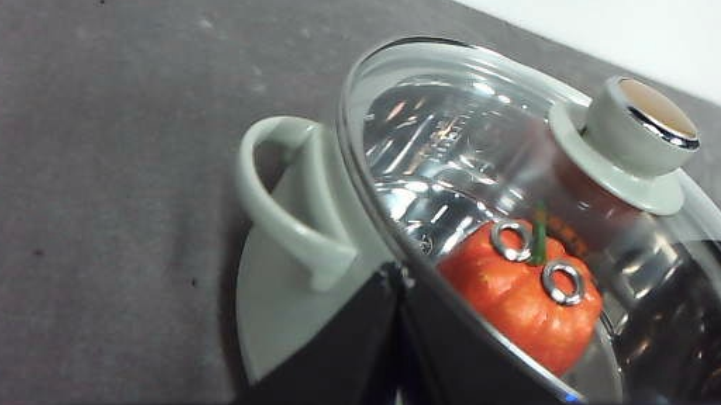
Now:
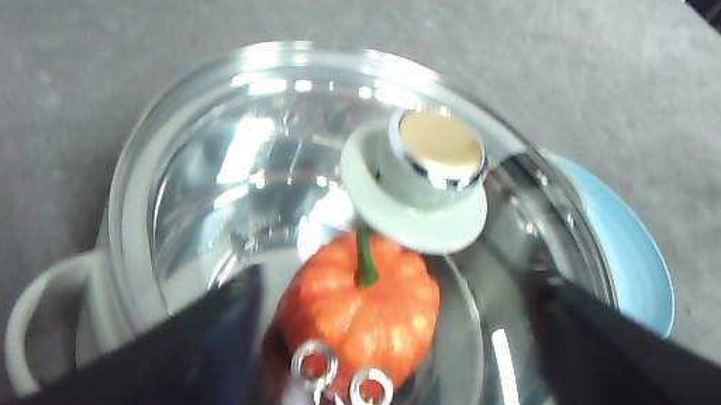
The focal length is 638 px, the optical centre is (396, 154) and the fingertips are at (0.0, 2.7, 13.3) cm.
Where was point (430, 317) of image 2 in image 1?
[590, 318]
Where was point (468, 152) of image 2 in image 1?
[681, 127]
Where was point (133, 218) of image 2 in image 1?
[356, 111]
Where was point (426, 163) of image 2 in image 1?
[643, 112]
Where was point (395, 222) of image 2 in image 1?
[598, 169]
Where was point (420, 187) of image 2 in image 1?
[634, 130]
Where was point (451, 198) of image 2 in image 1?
[658, 158]
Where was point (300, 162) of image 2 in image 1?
[468, 188]
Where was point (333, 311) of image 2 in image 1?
[498, 269]
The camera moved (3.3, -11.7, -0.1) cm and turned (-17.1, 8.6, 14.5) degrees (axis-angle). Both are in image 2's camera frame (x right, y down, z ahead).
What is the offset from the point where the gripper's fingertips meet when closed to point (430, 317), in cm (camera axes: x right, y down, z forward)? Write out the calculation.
Same point in image 1: (590, 318)
Lens distortion: small
Without the rotation = (590, 318) rotated by (17.1, -8.6, -14.5) degrees = (496, 85)
Shift in y = 85 − 317 = -232 px
Pixels from centre = 85 − 154 = -69 px
Depth = (focal length × move down − pixels from centre × move ahead) / shift = (638 × (-11.7) − (-69) × (-0.1)) / (-232) = (-7464.6 − 6.9) / (-232) = -7471.5 / (-232) = 32.2 cm
Right of the camera = (x − centre x) × depth / focal length = (430 − 396) × 32.2 / 638 = 1.7 cm
Down from the camera = (y − centre y) × depth / focal length = (317 − 154) × 32.2 / 638 = 8.2 cm
From the fingertips = (right, down, depth) − fingertips = (1.7, 8.2, 32.2) − (0.0, 2.7, 13.3) = (1.7, 5.5, 18.9) cm
If I closed now, would that point be between the fingertips? no
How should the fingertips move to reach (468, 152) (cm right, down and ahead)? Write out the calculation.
Same point in image 1: (681, 127)
Lens distortion: small
Without the rotation = (681, 127) rotated by (17.1, -8.6, -14.5) degrees = (549, -126)
Shift in y = -126 − 152 = -278 px
Pixels from centre = -126 − 154 = -280 px
Depth = (focal length × move down − pixels from centre × move ahead) / shift = (638 × (-11.7) − (-280) × (-0.1)) / (-278) = (-7464.6 − 28) / (-278) = -7492.6 / (-278) = 27.0 cm
Right of the camera = (x − centre x) × depth / focal length = (468 − 396) × 27.0 / 638 = 3.0 cm
Down from the camera = (y − centre y) × depth / focal length = (152 − 154) × 27.0 / 638 = -0.1 cm
From the fingertips = (right, down, depth) − fingertips = (3.0, -0.1, 27.0) − (0.0, 2.7, 13.3) = (3.0, -2.8, 13.7) cm
If I closed now, would that point be between the fingertips? no
